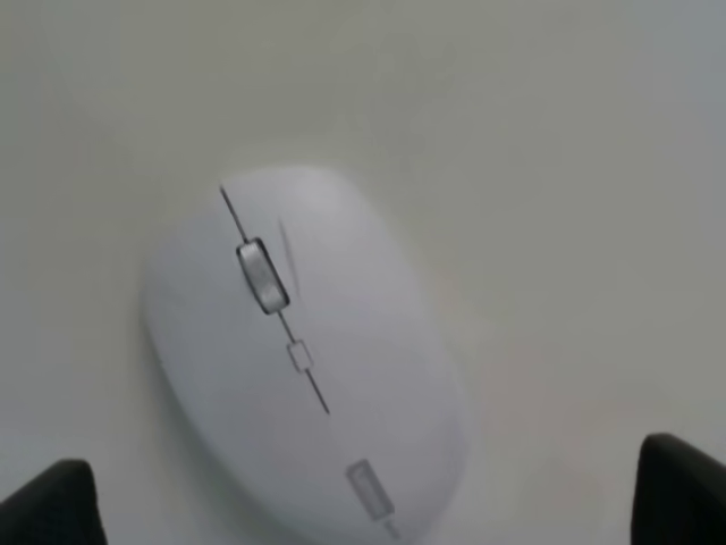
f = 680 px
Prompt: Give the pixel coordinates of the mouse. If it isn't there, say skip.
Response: (306, 365)

